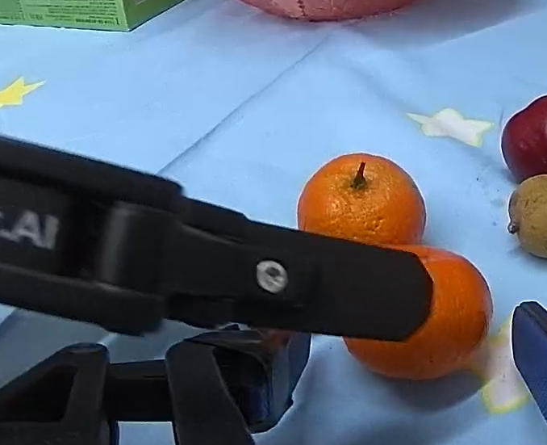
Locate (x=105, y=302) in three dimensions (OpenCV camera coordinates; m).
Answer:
(-0.022, 0.010, 0.074)

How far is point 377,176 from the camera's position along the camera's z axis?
0.620 feet

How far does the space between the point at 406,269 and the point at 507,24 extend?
30.5 cm

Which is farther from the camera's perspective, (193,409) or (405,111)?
(405,111)

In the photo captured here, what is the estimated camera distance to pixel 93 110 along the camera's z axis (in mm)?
340

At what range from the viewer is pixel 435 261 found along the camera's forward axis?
0.492 ft

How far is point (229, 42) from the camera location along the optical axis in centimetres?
38.9

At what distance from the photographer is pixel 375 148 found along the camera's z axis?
26.1cm

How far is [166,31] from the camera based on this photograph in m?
0.43

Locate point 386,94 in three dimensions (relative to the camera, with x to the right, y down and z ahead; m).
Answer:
(0.057, -0.065, 0.299)

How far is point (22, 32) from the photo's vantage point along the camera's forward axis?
0.49 m

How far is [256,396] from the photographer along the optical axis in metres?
0.10

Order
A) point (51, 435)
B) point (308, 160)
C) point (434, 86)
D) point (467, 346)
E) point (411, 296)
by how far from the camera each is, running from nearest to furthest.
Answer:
point (51, 435), point (411, 296), point (467, 346), point (308, 160), point (434, 86)

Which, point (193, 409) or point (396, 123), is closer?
point (193, 409)

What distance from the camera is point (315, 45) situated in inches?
14.22

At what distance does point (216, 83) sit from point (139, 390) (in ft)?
0.90

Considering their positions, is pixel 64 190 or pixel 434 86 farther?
pixel 434 86

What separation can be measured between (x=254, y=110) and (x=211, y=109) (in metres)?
0.02

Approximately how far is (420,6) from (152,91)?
19.8cm

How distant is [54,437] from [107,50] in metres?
0.39

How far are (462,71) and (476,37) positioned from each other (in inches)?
2.02

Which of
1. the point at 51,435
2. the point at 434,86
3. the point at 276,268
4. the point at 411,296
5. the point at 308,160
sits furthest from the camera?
the point at 434,86

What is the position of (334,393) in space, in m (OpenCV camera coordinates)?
(0.016, 0.049, 0.169)
